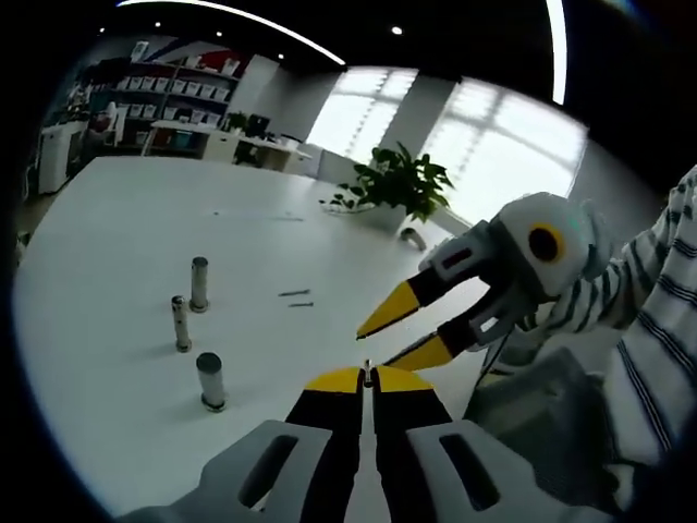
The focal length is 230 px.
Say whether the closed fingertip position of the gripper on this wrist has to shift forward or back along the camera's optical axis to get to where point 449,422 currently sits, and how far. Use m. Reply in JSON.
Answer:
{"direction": "back", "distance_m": 0.057}

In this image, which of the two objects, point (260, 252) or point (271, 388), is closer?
point (271, 388)

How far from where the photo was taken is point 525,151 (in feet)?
5.986

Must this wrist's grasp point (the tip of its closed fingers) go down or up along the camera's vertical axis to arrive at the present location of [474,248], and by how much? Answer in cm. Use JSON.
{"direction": "up", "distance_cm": 7.2}

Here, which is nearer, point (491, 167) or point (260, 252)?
point (260, 252)

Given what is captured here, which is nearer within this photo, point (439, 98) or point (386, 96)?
point (439, 98)

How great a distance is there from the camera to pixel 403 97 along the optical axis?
255.5 cm

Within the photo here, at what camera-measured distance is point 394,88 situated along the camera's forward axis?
2711 millimetres

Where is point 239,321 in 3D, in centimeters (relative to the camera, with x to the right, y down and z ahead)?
(-14.0, 6.3, 22.6)

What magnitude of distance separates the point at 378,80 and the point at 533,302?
13.455ft

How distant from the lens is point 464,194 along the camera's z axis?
2.337 meters

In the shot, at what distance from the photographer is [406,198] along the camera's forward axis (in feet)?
2.793

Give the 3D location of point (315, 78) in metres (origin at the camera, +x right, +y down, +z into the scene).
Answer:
(-1.049, -4.055, 3.670)

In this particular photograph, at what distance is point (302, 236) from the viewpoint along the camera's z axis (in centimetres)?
49.4

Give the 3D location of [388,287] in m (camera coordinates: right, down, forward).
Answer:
(0.050, 0.043, 0.467)

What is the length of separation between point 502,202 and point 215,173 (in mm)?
2520

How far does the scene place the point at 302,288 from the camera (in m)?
0.336

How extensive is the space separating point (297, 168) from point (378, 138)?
4.093 feet

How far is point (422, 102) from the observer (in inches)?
94.38

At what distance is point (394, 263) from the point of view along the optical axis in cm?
60.7

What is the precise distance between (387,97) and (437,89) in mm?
872

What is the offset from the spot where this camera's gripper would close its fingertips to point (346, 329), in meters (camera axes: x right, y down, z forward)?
(-0.026, 0.027, 0.186)

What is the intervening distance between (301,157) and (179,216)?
3076mm

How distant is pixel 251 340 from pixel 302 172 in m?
3.355

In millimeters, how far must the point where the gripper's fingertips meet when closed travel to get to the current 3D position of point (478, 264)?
116

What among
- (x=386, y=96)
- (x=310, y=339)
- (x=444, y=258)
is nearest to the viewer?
(x=444, y=258)

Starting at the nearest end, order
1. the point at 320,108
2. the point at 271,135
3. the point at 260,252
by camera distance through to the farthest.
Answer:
the point at 260,252 → the point at 271,135 → the point at 320,108
